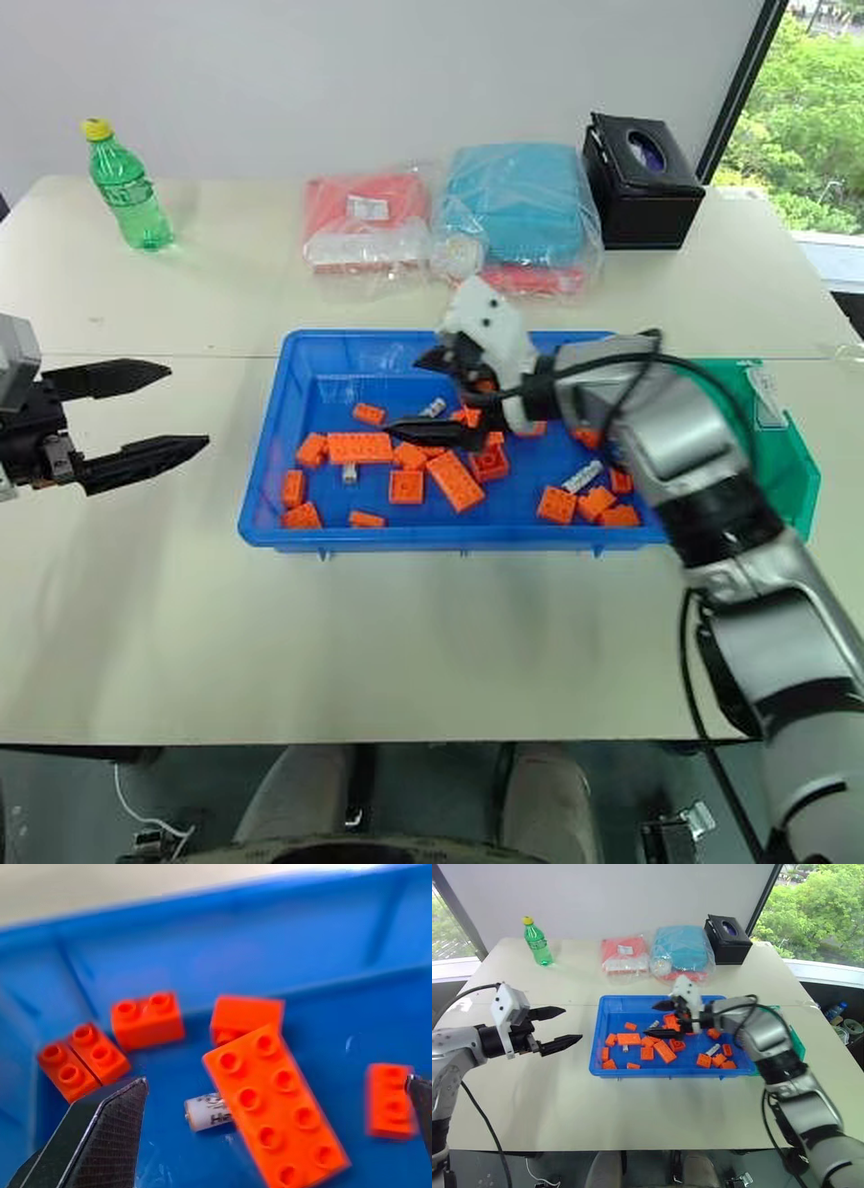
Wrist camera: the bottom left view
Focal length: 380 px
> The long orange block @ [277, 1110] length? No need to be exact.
3 inches
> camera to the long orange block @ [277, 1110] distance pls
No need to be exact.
6 inches
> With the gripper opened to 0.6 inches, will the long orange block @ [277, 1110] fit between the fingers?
No
